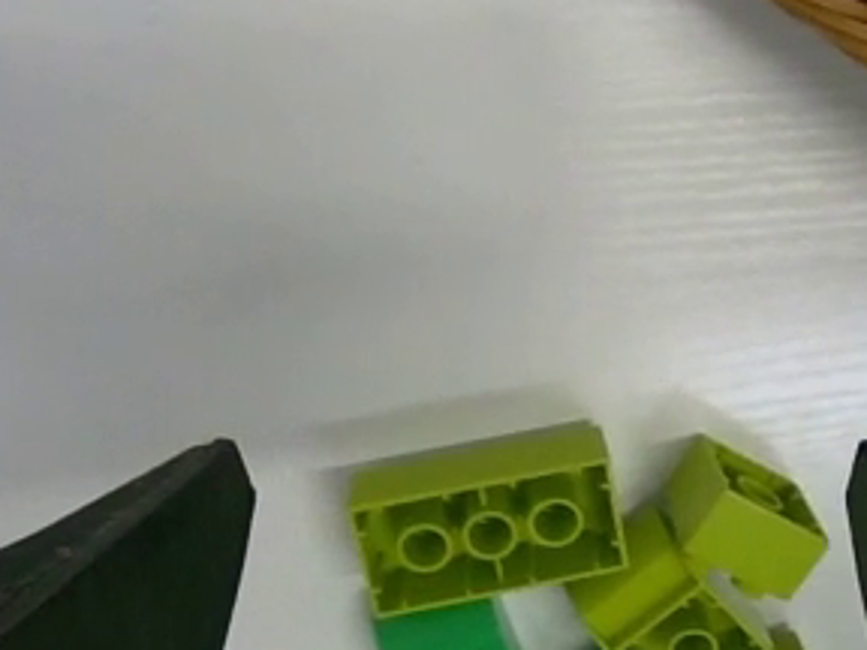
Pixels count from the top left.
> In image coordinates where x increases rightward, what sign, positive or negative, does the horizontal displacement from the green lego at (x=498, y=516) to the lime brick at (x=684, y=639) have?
Positive
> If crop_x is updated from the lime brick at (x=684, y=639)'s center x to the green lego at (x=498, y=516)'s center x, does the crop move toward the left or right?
Left
